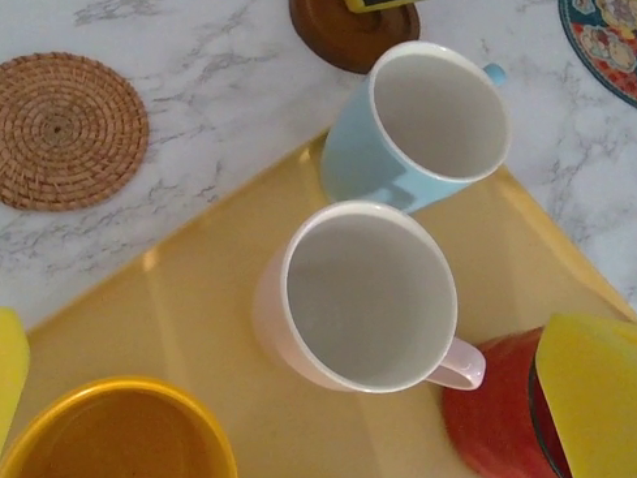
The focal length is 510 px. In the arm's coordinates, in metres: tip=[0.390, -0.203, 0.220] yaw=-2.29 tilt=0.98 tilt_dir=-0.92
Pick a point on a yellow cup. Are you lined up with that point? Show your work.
Yellow cup: pixel (124, 434)
Spot straight below the gripper: (176, 385)
Error right in the image ≈ -0.024 m
Error up in the image ≈ -0.024 m
Image right, in the arm's axes = (cos(yaw), sin(yaw)) = (cos(-2.29), sin(-2.29)) = (-0.659, -0.752)
Image up, in the arm's axes = (-sin(yaw), cos(yaw)) = (0.752, -0.659)
Move = error right × image right + error up × image up = -0.024 × (-0.659, -0.752) + (-0.024) × (0.752, -0.659) = (-0.002, 0.034) m
Goal = tip + move = (0.390, -0.203) + (-0.002, 0.034) = (0.388, -0.169) m
Length of the move = √((-0.002)² + 0.034²) = 0.034 m
Lined up (within 0.02 m)? 0.034 ≥ 0.02, so no
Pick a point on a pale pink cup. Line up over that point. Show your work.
Pale pink cup: pixel (354, 305)
Spot straight below the gripper: (176, 385)
Error right in the image ≈ 0.096 m
Error up in the image ≈ 0.045 m
Image right, in the arm's axes = (cos(yaw), sin(yaw)) = (cos(-2.29), sin(-2.29)) = (-0.659, -0.752)
Image up, in the arm's axes = (-sin(yaw), cos(yaw)) = (0.752, -0.659)
Move = error right × image right + error up × image up = 0.096 × (-0.659, -0.752) + 0.045 × (0.752, -0.659) = (-0.029, -0.102) m
Goal = tip + move = (0.390, -0.203) + (-0.029, -0.102) = (0.361, -0.305) m
Length of the move = √((-0.029)² + (-0.102)²) = 0.106 m
Already lined up (within 0.02 m)? 0.106 ≥ 0.02, so no
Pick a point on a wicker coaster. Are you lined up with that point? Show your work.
Wicker coaster: pixel (51, 125)
Spot straight below the gripper: (176, 385)
Error right in the image ≈ -0.089 m
Error up in the image ≈ 0.143 m
Image right, in the arm's axes = (cos(yaw), sin(yaw)) = (cos(-2.29), sin(-2.29)) = (-0.659, -0.752)
Image up, in the arm's axes = (-sin(yaw), cos(yaw)) = (0.752, -0.659)
Move = error right × image right + error up × image up = -0.089 × (-0.659, -0.752) + 0.143 × (0.752, -0.659) = (0.166, -0.027) m
Goal = tip + move = (0.390, -0.203) + (0.166, -0.027) = (0.556, -0.230) m
Length of the move = √(0.166² + (-0.027)²) = 0.168 m
Lined up (within 0.02 m)? 0.168 ≥ 0.02, so no
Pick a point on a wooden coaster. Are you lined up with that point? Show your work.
Wooden coaster: pixel (347, 38)
Spot straight below the gripper: (176, 385)
Error right in the image ≈ 0.102 m
Error up in the image ≈ 0.246 m
Image right, in the arm's axes = (cos(yaw), sin(yaw)) = (cos(-2.29), sin(-2.29)) = (-0.659, -0.752)
Image up, in the arm's axes = (-sin(yaw), cos(yaw)) = (0.752, -0.659)
Move = error right × image right + error up × image up = 0.102 × (-0.659, -0.752) + 0.246 × (0.752, -0.659) = (0.118, -0.239) m
Goal = tip + move = (0.390, -0.203) + (0.118, -0.239) = (0.508, -0.442) m
Length of the move = √(0.118² + (-0.239)²) = 0.267 m
Lined up (within 0.02 m)? 0.267 ≥ 0.02, so no
